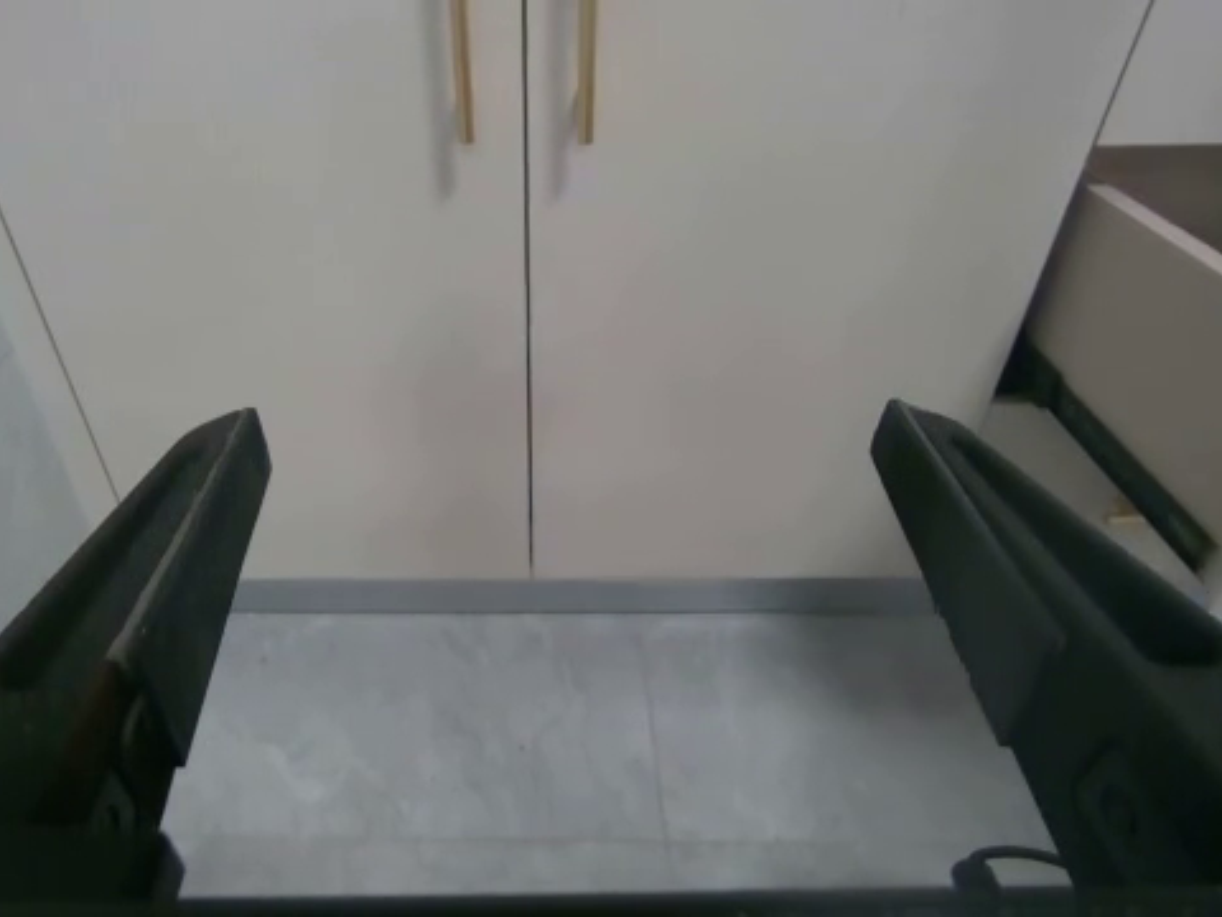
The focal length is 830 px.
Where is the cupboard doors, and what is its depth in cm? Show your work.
Location: (518, 255)
Edge pixels: (34, 289), (525, 289)
Apparent size = 525 - 34 = 491 px
Actual size ~ 39.8 cm
Distance from the camera = focal length * actual size / apparent size = 830 * 39.8 / 491 = 67.3 cm
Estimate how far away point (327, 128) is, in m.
0.582
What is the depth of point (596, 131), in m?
0.580
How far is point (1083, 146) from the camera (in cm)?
57.5
